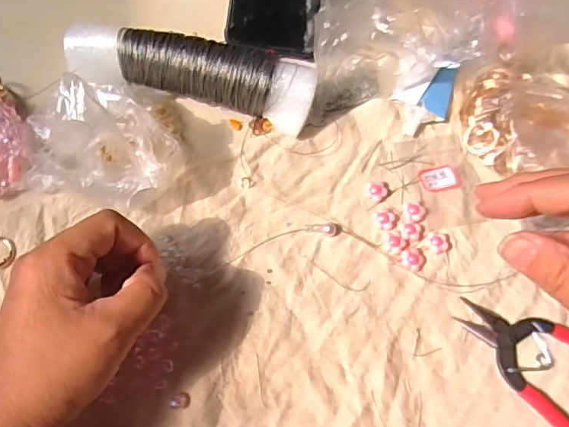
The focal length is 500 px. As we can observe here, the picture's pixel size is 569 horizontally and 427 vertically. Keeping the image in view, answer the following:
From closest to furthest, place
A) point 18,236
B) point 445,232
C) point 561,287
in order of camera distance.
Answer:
point 561,287 → point 18,236 → point 445,232

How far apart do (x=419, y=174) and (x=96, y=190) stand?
228 millimetres

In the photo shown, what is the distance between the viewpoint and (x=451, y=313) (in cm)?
34.7

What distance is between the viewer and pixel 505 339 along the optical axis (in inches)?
13.30

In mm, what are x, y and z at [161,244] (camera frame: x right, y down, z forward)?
(-84, 21, 331)

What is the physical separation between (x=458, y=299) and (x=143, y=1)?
334 mm

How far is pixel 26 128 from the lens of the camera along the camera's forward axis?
1.116 ft

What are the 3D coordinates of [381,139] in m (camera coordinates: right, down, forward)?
(0.070, -0.054, 0.391)

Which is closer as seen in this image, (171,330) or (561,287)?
(561,287)

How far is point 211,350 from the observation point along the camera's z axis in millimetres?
313

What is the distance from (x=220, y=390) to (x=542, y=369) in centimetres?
20.7

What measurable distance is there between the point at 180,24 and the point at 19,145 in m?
0.17

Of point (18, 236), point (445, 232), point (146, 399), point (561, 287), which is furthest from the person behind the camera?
point (445, 232)

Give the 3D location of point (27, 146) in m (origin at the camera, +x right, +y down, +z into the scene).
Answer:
(-0.182, -0.047, 0.338)

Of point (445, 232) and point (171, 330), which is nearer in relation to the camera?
point (171, 330)

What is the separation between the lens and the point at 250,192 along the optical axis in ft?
1.18

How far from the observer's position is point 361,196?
36.9 centimetres

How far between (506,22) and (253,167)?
0.765 ft

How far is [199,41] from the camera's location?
352mm

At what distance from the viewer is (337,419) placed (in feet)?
1.01

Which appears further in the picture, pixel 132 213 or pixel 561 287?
pixel 132 213

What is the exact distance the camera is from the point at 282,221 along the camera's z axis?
35.5 centimetres

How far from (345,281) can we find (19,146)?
24.3 cm
